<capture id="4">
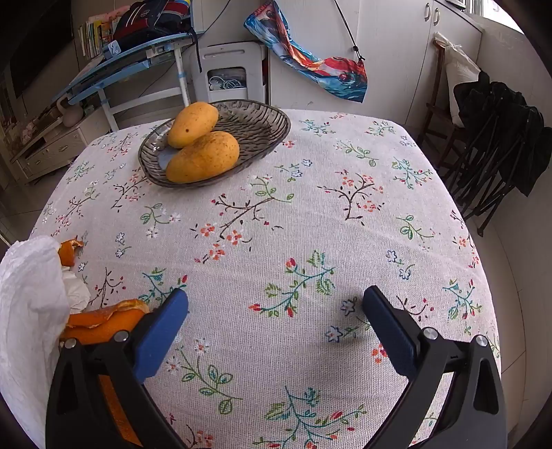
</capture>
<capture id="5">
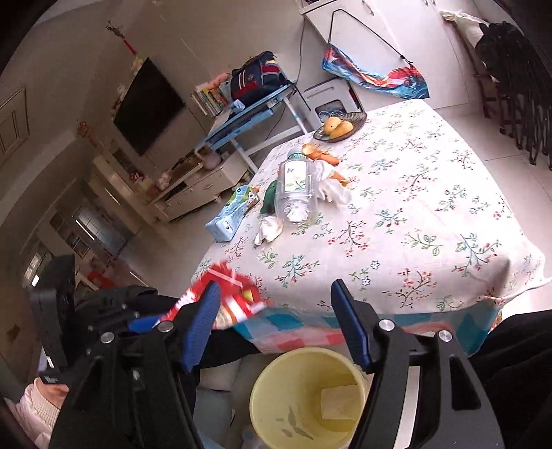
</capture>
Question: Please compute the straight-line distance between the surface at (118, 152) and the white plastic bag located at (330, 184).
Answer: 139.0 inches

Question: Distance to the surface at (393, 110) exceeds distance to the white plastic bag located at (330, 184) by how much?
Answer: 5.3 inches

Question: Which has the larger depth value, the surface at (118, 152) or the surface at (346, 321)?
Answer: The surface at (118, 152)

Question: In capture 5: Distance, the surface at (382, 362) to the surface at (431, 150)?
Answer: 12.7 inches

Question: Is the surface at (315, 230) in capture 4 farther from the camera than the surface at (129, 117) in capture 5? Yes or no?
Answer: No

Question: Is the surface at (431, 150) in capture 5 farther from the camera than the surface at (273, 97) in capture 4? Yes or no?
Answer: No

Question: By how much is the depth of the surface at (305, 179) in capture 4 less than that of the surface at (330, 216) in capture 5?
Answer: 4.8 inches

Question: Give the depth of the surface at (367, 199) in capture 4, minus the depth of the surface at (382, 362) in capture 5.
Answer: 3.7 inches

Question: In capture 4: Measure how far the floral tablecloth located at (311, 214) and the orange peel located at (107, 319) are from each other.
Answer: 5.6 inches

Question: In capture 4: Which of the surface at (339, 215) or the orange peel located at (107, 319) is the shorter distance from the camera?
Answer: The orange peel located at (107, 319)

